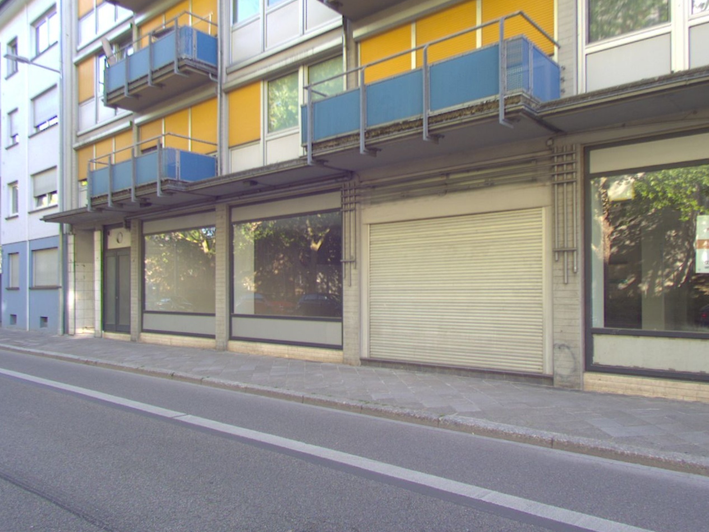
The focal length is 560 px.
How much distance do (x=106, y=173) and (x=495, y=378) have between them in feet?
35.1

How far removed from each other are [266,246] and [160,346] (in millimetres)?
5733

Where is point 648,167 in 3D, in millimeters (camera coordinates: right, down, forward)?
(3858, -1250, 7544)

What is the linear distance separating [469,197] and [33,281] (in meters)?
18.1

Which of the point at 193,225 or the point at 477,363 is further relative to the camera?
the point at 193,225

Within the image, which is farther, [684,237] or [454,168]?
[684,237]

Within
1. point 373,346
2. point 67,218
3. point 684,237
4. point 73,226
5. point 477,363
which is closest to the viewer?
point 477,363

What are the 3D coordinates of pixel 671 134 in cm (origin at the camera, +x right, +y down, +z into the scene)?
(401, -162, 731)

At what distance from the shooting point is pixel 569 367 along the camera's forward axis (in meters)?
7.98

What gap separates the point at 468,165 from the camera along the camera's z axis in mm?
9016

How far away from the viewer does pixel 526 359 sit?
8.48 m

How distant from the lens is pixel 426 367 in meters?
9.51

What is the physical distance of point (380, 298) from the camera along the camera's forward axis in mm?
10212

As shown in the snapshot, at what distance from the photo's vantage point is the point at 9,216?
22260 mm

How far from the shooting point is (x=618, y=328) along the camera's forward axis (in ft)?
25.2

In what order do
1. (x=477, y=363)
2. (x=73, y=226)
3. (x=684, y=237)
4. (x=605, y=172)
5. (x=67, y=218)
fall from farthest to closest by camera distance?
(x=73, y=226) → (x=67, y=218) → (x=684, y=237) → (x=477, y=363) → (x=605, y=172)

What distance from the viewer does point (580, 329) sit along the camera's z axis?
7902 millimetres

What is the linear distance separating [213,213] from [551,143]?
8.18 metres

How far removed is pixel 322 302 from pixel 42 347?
9697mm

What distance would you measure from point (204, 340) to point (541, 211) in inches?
339

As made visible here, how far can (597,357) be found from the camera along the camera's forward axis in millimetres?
7835

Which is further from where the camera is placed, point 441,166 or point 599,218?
point 441,166

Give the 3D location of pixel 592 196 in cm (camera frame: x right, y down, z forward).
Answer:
(331, -94, 795)
